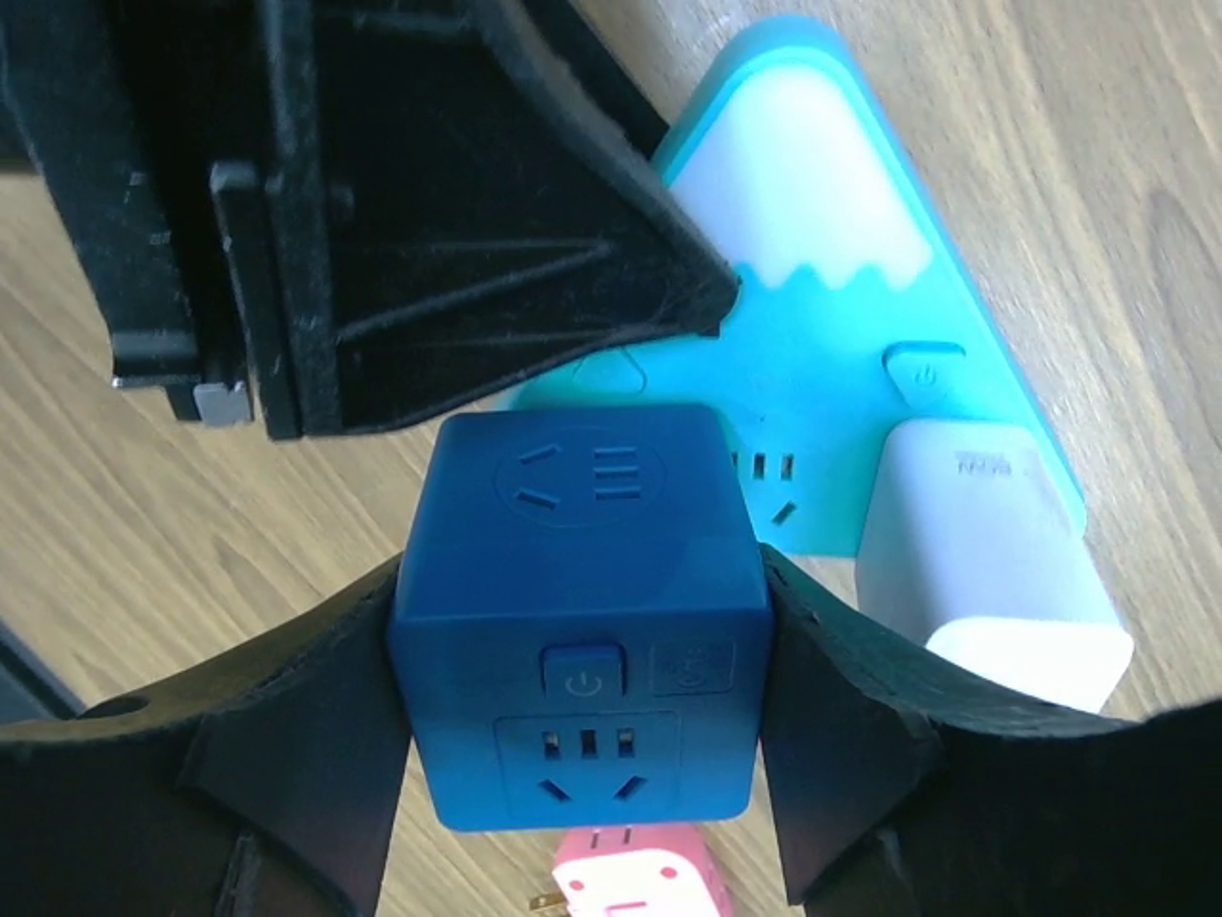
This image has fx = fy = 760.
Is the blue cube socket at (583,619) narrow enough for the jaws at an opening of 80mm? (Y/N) Y
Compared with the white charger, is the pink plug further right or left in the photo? Left
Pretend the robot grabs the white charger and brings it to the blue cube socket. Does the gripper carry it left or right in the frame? Left
